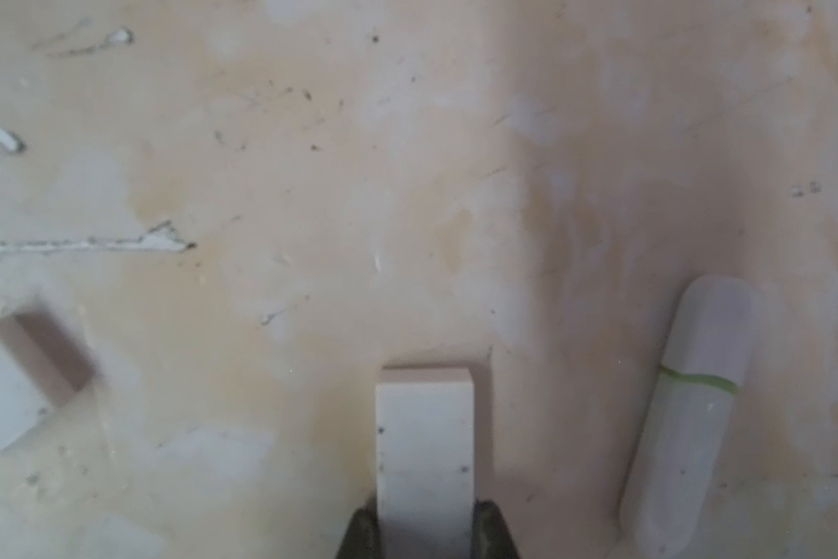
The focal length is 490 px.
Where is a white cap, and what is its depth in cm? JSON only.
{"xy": [714, 334], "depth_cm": 10.7}
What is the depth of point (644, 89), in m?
0.103
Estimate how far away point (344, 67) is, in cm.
8.7
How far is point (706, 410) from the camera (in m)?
0.108
